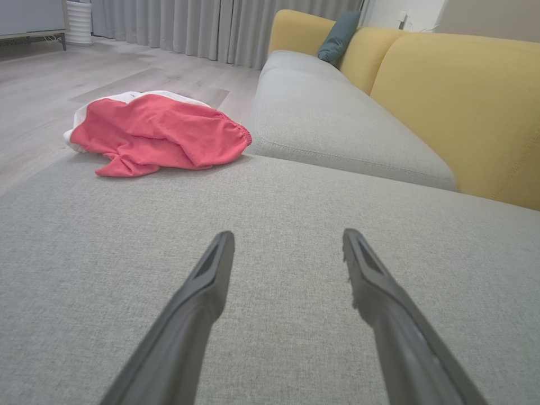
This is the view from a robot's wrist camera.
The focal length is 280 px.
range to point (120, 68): 2289 millimeters
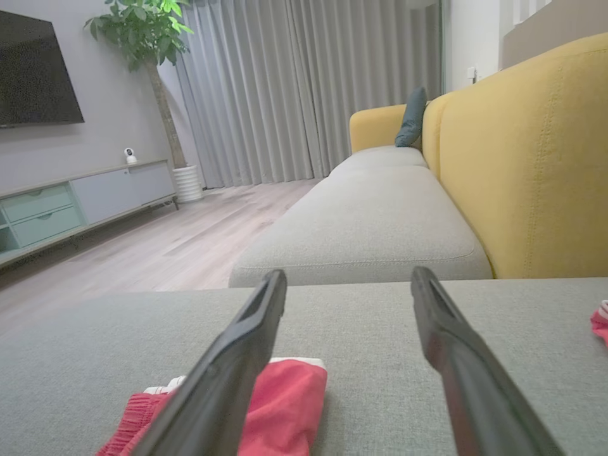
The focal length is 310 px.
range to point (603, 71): 368 millimeters
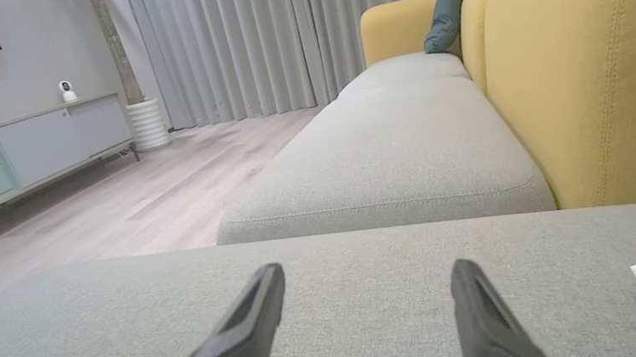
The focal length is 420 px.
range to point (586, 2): 492 millimeters
